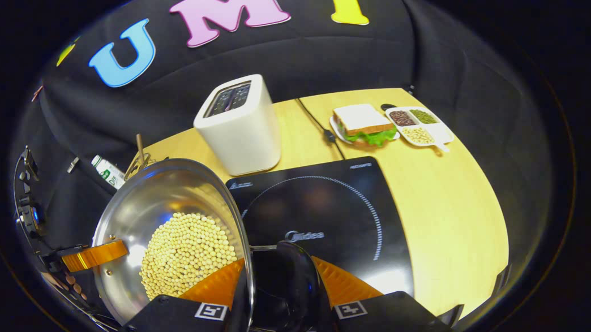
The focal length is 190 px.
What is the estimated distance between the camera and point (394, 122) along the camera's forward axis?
1.306 feet

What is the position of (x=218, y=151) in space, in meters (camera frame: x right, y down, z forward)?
(-0.143, -0.032, 0.321)

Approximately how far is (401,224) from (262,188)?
228 mm

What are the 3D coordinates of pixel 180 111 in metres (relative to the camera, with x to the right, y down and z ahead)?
(-0.456, -0.266, 0.600)

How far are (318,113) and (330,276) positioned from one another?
1.554ft

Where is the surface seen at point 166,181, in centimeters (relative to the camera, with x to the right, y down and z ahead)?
(-16.1, 1.9, 18.6)

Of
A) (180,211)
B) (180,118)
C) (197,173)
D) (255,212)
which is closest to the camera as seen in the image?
(197,173)

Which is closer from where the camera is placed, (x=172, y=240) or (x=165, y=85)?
(x=172, y=240)

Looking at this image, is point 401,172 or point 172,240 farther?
point 401,172

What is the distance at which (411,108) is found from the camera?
0.423m

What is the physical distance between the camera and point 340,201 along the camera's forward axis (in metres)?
0.255

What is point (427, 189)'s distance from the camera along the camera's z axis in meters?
0.274

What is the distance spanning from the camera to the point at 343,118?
39.0 centimetres

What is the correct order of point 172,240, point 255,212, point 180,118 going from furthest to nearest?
point 180,118 → point 255,212 → point 172,240

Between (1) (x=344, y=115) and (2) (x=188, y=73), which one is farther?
(2) (x=188, y=73)

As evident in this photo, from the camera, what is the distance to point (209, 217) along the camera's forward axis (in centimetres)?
19.8

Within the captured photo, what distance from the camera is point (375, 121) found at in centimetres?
35.4

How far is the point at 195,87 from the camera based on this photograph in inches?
21.46

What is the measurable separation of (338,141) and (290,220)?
0.789ft

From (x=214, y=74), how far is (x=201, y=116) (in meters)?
0.394

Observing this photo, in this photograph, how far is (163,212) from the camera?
0.661 ft

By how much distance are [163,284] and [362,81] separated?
0.941 m

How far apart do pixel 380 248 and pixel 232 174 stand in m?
0.333
